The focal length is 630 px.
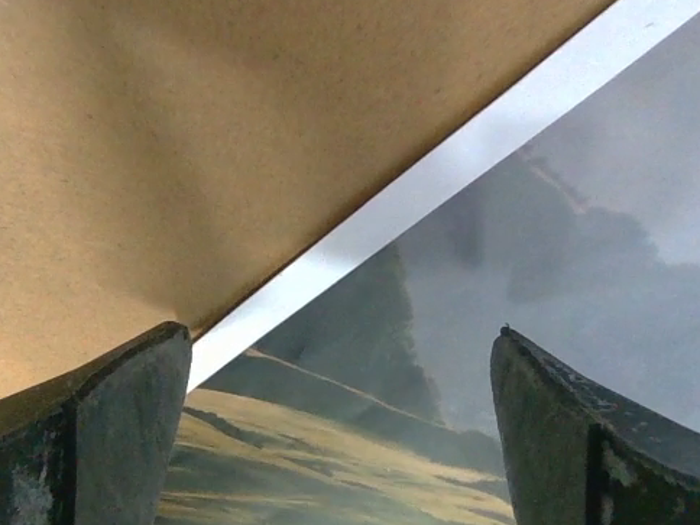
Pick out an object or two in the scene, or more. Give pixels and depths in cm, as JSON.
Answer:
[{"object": "backing board", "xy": [41, 129], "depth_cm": 11.5}]

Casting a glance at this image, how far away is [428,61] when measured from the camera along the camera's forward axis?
0.374 feet

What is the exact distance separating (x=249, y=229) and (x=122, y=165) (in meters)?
0.030

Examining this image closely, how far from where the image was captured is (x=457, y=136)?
126 millimetres

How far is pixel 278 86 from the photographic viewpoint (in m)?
0.114

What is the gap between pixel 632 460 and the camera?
0.237 ft

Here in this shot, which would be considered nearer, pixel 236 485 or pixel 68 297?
pixel 68 297

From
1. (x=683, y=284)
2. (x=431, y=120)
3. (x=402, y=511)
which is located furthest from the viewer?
(x=402, y=511)

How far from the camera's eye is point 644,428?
85mm

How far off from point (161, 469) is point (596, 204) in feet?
0.371

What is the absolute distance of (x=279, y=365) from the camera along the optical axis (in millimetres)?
175

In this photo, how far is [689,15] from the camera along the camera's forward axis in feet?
0.368

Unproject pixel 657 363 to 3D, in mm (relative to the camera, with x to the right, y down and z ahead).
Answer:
(99, 33, 198)

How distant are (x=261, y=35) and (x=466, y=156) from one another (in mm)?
49

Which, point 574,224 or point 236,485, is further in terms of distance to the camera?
point 236,485

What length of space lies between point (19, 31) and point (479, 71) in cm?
7.9

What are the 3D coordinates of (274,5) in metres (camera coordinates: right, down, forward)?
(-0.013, -0.043, 0.104)

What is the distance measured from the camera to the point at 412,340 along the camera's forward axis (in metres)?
0.174
